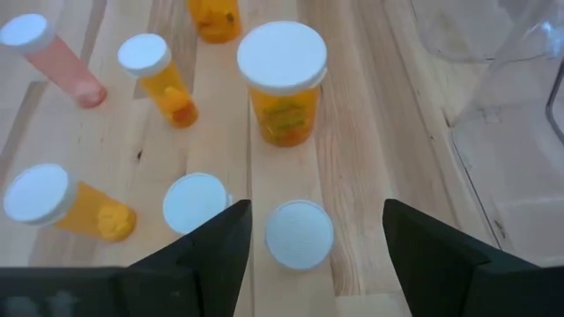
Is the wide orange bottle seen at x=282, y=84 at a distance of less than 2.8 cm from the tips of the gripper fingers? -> No
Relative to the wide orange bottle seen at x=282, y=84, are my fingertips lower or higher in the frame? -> Lower
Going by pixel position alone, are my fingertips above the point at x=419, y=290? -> Yes
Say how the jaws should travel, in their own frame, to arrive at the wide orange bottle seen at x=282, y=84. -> Left 1.1 cm / up 4.2 cm / forward 4.3 cm
